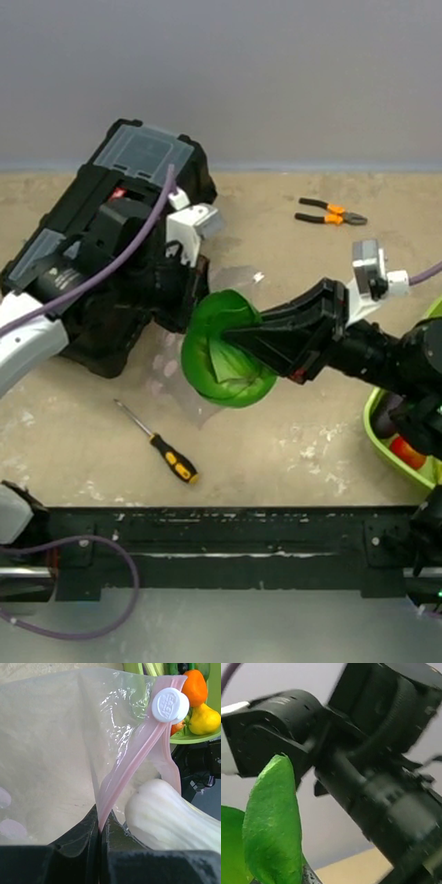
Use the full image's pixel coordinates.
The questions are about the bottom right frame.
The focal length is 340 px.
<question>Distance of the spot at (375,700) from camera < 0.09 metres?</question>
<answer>no</answer>
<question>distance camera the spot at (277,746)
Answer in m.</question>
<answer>0.257 metres</answer>
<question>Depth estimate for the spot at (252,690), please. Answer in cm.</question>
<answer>68.7 centimetres</answer>
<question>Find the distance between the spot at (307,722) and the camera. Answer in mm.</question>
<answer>275 millimetres</answer>
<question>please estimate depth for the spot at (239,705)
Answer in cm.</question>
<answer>30.8 centimetres</answer>
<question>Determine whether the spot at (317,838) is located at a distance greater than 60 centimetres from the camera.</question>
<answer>yes</answer>
